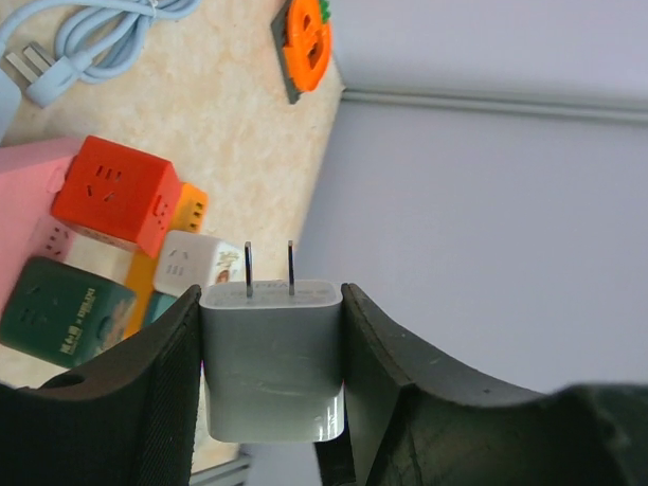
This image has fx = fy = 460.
1. If I put my fingers on the left side of the plug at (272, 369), from the camera's view, are they between the plug and the green cube at (67, 311)? Answer in JSON.
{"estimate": "yes"}
2. Which half of the photo, left or right, would you crop off to keep the green cube at (67, 311)? Answer in JSON.
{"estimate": "right"}
3. Which side of centre would the white cube at (200, 261) appear on in a copy of this photo wrongly mirrored left-to-right once, left or right? Answer in JSON.
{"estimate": "right"}
4. To stretch a string straight from the camera to one object, which needs the shorter string, the green cube at (67, 311) or the plug? Answer in JSON.
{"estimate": "the plug"}
